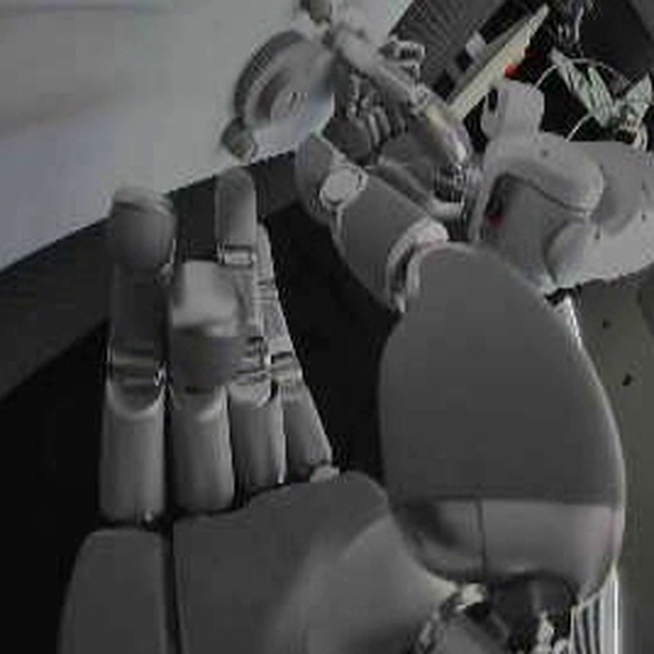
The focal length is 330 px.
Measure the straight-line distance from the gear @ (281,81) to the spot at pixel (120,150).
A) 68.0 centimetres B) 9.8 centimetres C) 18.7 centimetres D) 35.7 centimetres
B
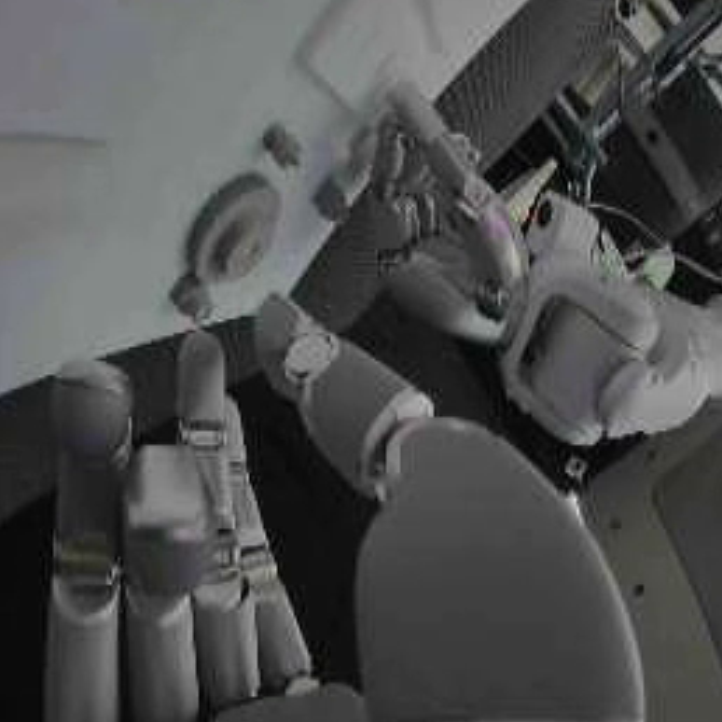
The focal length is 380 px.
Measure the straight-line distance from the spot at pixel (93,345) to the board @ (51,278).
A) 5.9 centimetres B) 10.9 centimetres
A
